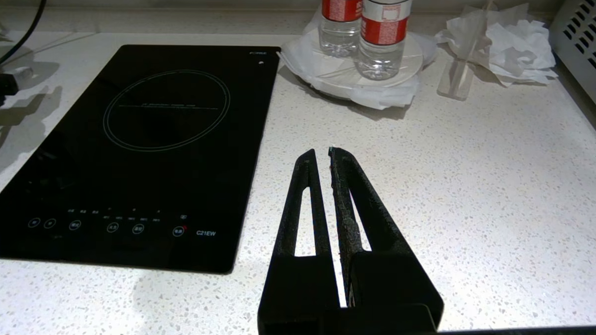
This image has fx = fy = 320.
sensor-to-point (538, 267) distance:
31.3 centimeters
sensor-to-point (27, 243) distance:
34.6 centimeters
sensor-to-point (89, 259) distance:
33.2 centimeters
